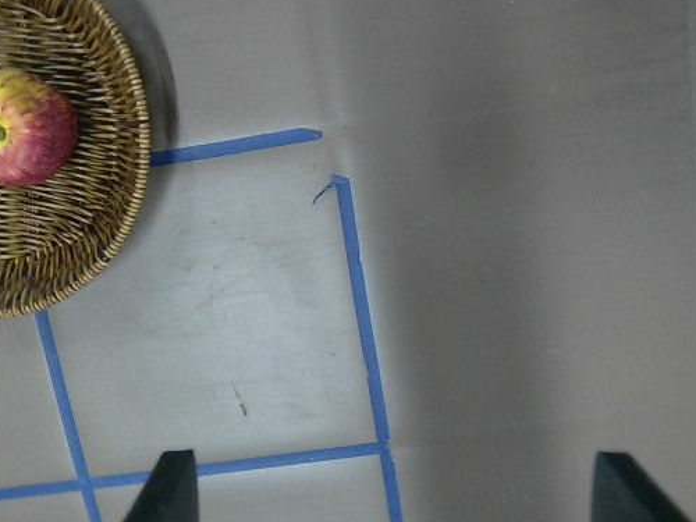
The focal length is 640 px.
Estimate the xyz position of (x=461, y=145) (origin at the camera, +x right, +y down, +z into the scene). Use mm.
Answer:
(73, -75, 417)

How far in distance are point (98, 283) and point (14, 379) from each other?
0.097 metres

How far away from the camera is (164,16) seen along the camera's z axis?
399mm

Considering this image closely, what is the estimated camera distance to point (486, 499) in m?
0.472

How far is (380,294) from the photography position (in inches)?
17.27

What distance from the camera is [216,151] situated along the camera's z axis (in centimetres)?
41.6

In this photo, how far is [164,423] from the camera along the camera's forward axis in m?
0.459

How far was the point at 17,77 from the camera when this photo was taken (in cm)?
36.9

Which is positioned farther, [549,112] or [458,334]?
[458,334]

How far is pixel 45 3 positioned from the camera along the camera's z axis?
38.2 centimetres

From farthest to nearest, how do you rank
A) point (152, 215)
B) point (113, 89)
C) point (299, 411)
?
point (299, 411) > point (152, 215) > point (113, 89)

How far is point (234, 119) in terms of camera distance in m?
0.412

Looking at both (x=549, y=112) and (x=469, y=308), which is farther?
(x=469, y=308)

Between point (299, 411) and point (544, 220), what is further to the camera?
point (299, 411)

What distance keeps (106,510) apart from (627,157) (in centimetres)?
44.2

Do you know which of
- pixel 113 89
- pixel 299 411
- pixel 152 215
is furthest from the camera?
pixel 299 411

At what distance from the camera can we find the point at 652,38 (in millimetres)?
403

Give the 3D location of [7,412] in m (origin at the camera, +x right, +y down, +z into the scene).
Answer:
(-0.245, 0.109, 0.458)

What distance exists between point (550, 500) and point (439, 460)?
0.088 meters

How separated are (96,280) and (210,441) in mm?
141

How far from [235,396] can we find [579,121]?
0.295 m

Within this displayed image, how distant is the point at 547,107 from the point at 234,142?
0.201 meters

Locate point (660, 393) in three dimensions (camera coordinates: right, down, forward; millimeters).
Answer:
(217, 92, 454)
